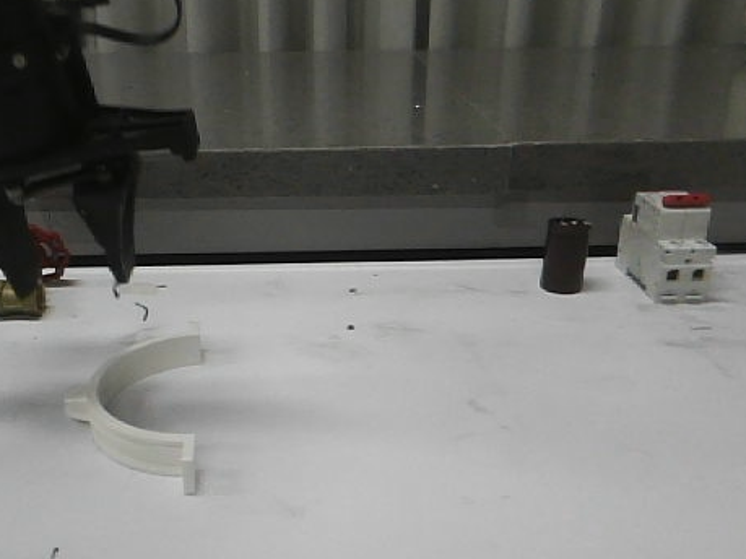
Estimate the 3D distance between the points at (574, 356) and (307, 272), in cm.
22.9
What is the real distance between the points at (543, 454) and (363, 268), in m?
0.27
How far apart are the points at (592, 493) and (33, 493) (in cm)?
26.8
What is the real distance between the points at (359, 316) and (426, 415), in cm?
14.1
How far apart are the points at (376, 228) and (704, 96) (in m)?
0.92
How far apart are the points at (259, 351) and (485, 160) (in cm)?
24.2
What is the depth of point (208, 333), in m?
0.55
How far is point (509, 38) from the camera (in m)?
1.20
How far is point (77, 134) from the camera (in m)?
0.37
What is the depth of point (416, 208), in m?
0.65
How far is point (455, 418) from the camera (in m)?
0.44
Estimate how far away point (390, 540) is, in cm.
35.0
